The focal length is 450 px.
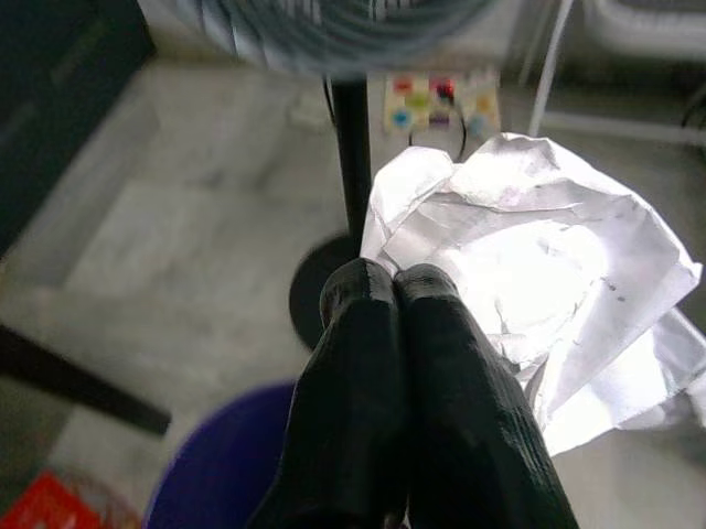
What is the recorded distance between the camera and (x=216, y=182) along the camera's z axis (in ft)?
3.086

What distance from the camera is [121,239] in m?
0.887

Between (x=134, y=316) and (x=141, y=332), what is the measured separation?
35 millimetres

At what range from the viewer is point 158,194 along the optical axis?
934mm

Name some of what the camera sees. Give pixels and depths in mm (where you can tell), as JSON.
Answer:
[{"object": "purple bin", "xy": [226, 468]}, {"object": "crumpled paper", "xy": [530, 299], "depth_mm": 120}, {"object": "fan", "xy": [332, 27], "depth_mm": 270}]

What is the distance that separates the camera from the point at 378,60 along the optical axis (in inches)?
10.76

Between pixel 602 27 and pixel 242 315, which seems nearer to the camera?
pixel 602 27

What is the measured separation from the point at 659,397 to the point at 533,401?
3.3cm

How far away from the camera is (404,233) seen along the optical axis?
0.377ft

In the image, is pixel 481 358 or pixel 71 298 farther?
pixel 71 298

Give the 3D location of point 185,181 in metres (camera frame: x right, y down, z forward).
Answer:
(-0.352, -0.172, 0.948)

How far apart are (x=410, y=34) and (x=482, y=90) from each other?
83.3 cm

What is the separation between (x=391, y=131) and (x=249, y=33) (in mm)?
726

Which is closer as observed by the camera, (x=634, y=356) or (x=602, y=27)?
(x=634, y=356)

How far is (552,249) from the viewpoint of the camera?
121mm

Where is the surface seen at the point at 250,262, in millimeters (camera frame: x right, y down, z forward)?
(-190, 1, 846)

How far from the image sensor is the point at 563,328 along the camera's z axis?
0.391 ft

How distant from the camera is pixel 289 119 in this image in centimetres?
101.9
